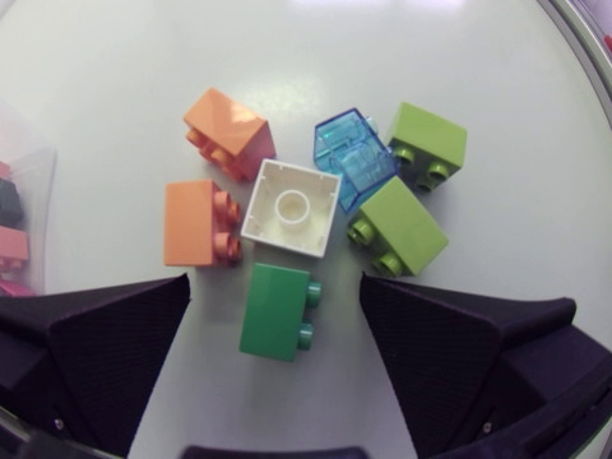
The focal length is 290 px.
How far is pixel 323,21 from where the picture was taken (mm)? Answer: approximately 149 millimeters
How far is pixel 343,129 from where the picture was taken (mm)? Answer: approximately 104 millimeters
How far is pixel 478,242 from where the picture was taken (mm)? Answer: approximately 127 millimeters
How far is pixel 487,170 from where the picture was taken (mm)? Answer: approximately 133 millimeters
